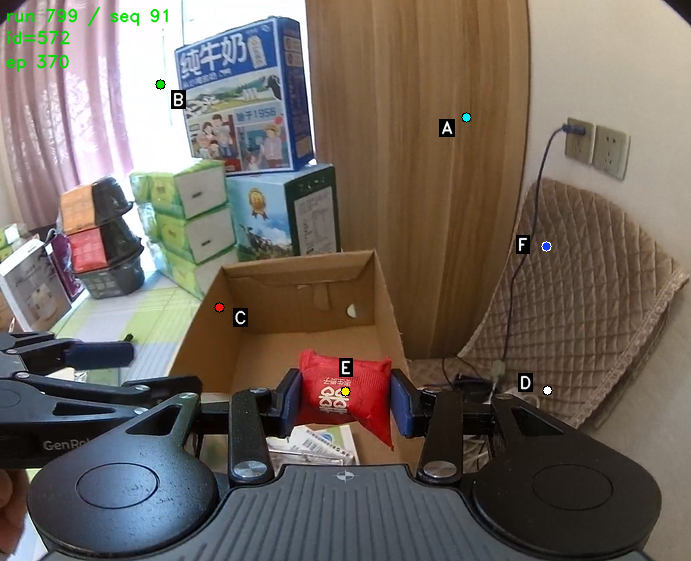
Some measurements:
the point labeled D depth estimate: 55.0 cm
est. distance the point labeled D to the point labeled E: 61.1 cm
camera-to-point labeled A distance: 59.1 cm
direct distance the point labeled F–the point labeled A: 32.6 cm
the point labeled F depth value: 56.8 cm
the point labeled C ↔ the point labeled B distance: 156.8 cm
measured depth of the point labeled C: 40.0 cm
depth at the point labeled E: 12.6 cm
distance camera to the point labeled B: 118.3 cm
